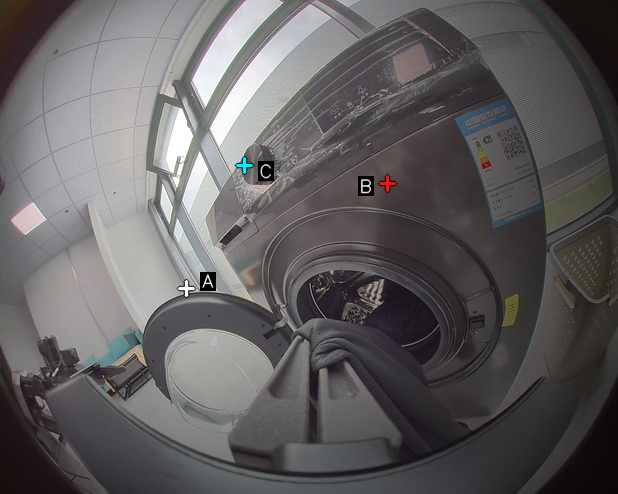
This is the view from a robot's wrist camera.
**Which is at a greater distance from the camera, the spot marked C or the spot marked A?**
spot marked A

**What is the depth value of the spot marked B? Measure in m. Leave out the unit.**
0.156

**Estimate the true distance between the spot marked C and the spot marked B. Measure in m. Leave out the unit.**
0.202

